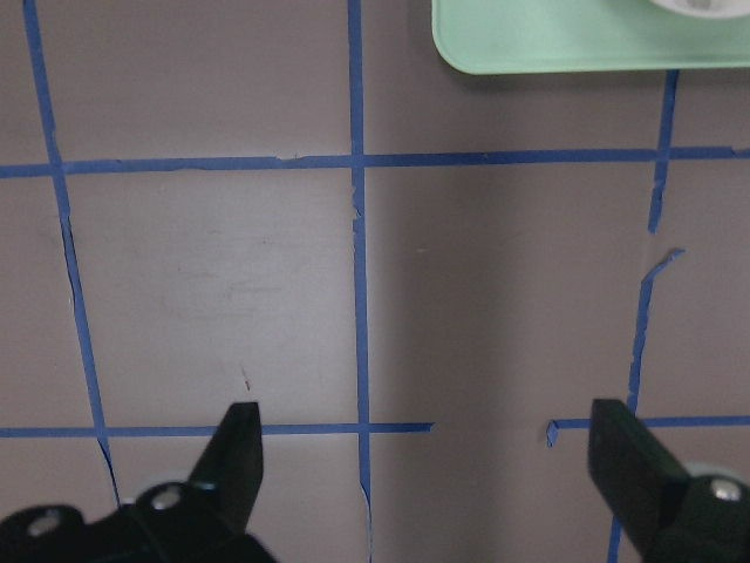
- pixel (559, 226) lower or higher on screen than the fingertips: higher
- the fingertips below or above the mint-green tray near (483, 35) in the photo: below
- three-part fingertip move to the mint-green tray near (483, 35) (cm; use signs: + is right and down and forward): (5.5, -16.4, 28.6)
